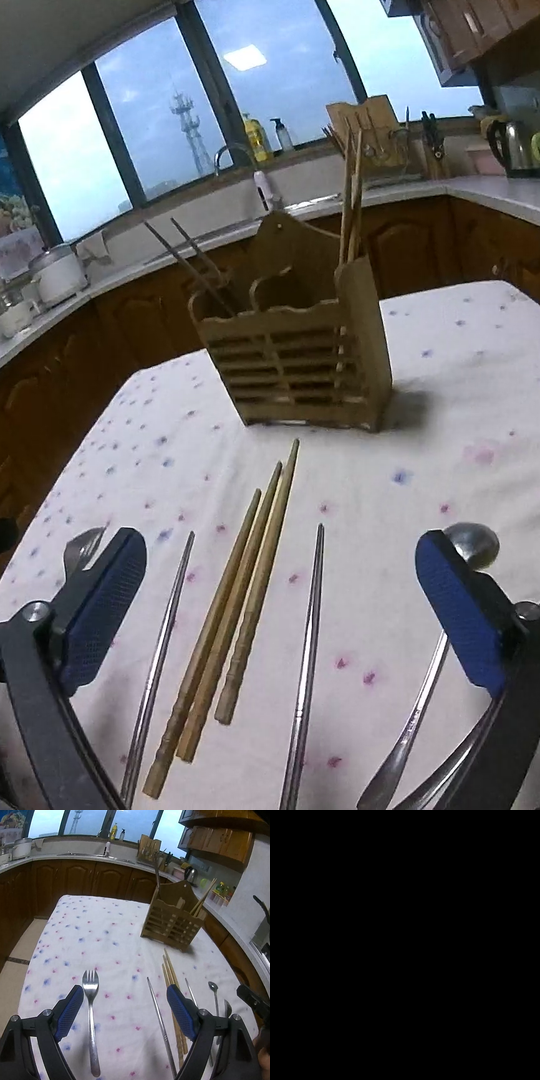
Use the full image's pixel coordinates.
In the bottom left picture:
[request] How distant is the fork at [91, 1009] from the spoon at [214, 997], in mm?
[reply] Roughly 339 mm
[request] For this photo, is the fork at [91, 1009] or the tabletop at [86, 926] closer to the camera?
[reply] The fork
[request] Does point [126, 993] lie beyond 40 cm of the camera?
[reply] No
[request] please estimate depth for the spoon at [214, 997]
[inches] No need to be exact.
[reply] Roughly 12 in
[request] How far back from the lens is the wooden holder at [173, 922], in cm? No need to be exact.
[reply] Roughly 37 cm
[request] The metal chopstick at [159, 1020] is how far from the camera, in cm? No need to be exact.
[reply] Roughly 23 cm
